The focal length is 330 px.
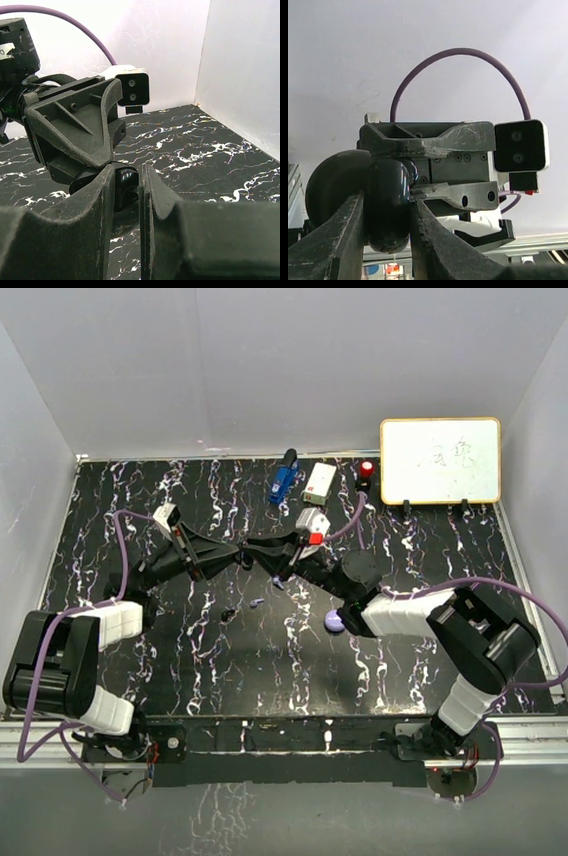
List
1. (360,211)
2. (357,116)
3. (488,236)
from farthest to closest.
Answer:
(357,116) → (488,236) → (360,211)

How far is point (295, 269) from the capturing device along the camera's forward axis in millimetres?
64

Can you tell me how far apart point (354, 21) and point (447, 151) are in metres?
0.610

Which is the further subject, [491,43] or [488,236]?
[491,43]

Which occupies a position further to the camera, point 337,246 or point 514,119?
point 514,119

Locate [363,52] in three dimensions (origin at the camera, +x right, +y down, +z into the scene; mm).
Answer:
(-146, -196, 746)

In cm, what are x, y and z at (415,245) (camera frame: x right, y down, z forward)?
(-0.5, 3.7, 11.6)

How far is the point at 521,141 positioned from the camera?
0.926ft

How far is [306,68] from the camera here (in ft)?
2.415

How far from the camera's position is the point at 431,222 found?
0.368 feet

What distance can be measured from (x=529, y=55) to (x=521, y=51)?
0.79 inches

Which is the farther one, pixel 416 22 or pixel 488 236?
pixel 416 22

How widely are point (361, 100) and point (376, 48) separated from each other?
12.5cm

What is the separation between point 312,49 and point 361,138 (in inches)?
22.71

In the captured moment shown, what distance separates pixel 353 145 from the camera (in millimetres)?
824

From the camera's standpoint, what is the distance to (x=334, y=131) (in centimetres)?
80.1

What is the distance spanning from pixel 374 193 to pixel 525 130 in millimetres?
180

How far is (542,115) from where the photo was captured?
85.5cm

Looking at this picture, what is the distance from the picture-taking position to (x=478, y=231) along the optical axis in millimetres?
516

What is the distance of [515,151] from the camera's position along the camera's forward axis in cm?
28.4

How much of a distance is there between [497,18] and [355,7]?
31.2 cm

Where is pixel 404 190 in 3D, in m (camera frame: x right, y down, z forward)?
(-0.010, 0.021, 0.140)

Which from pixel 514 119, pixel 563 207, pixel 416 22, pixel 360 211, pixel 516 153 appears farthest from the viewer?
pixel 563 207
